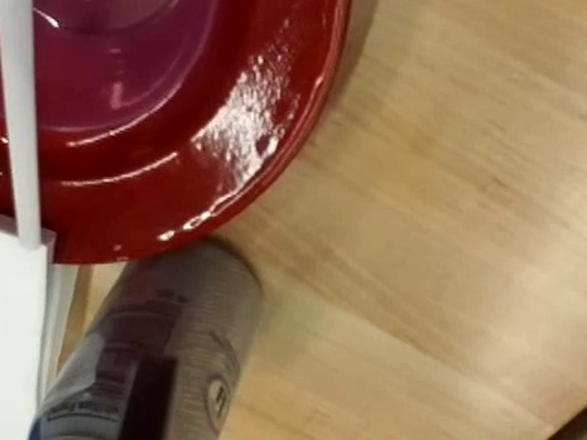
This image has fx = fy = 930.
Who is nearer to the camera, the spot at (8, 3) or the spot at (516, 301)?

spot at (8, 3)

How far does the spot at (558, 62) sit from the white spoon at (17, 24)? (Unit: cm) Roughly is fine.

18

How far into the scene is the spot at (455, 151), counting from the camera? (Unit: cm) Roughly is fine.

35

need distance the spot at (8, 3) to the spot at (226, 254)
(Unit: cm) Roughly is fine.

13

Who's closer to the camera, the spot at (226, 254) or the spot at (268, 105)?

spot at (268, 105)

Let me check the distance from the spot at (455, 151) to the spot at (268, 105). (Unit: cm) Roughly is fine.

7

